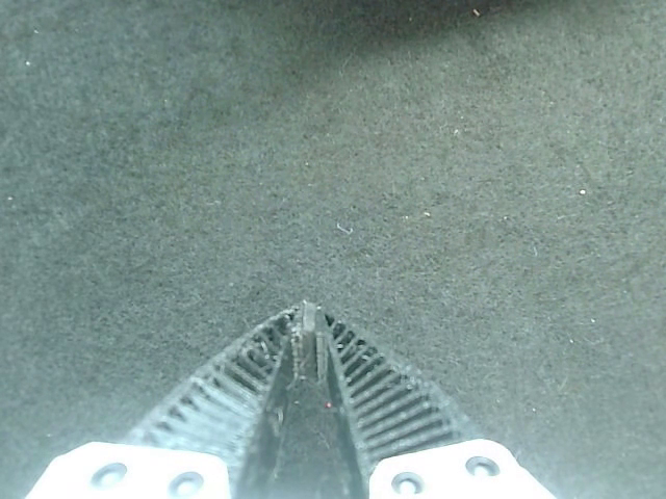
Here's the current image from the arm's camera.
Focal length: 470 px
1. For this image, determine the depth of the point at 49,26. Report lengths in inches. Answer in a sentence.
The camera sees the point at 49,26 at a depth of 6.4 in.
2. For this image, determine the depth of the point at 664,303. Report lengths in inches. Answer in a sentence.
The camera sees the point at 664,303 at a depth of 5.6 in.
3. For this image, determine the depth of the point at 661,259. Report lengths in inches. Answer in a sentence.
The camera sees the point at 661,259 at a depth of 5.6 in.
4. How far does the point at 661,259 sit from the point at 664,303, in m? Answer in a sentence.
The vector from the point at 664,303 to the point at 661,259 has a length of 0.013 m.
